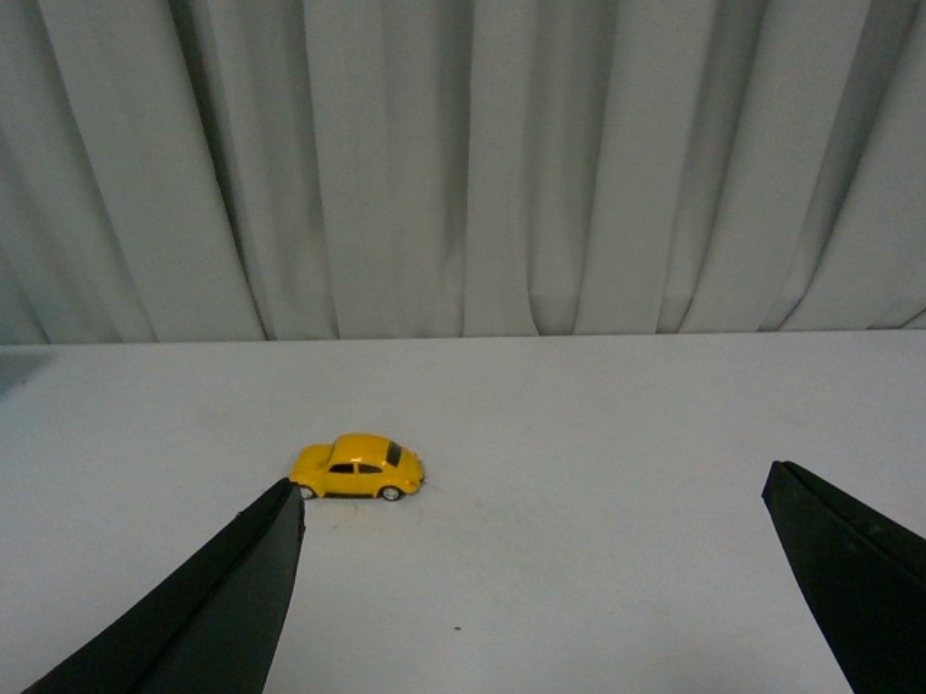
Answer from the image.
the car near x=365, y=463 - width (inches) ... 1.8
the car near x=365, y=463 size along longest axis (inches) ... 3.8
depth of the car near x=365, y=463 (inches) ... 16.2
